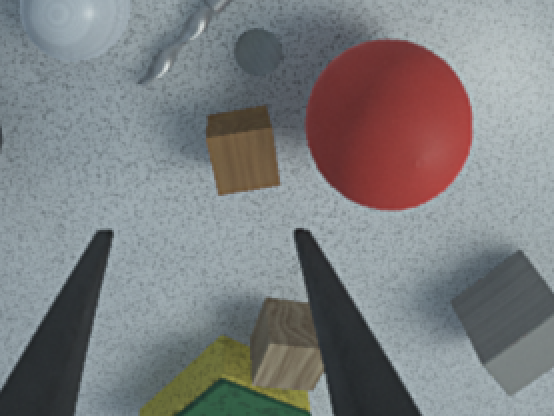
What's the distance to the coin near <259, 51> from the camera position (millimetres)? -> That's 192 mm.
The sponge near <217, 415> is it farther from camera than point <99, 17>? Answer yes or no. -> yes
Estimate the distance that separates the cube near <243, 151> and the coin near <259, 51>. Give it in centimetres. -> Approximately 4.3 cm.
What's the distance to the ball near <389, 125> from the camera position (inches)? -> I'd say 5.9 in.
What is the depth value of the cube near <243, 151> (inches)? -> Maybe 7.4 in.
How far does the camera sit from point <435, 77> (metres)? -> 0.153 m or so.
